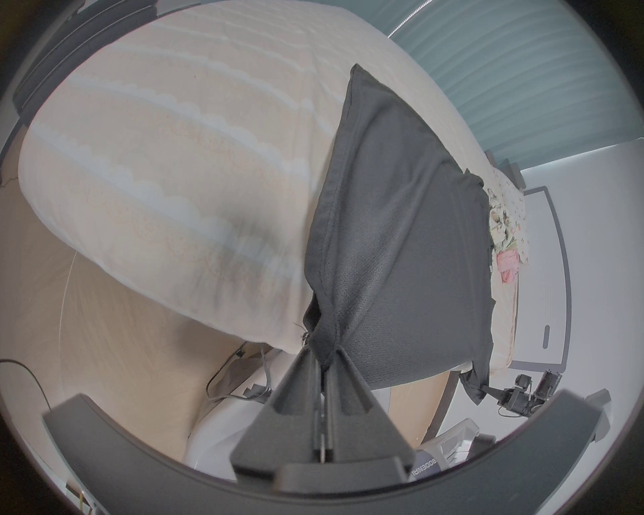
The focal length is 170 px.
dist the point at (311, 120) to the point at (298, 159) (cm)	6
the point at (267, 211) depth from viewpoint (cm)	12
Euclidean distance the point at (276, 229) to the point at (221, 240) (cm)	4
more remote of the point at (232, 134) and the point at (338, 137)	point at (338, 137)
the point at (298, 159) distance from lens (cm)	14
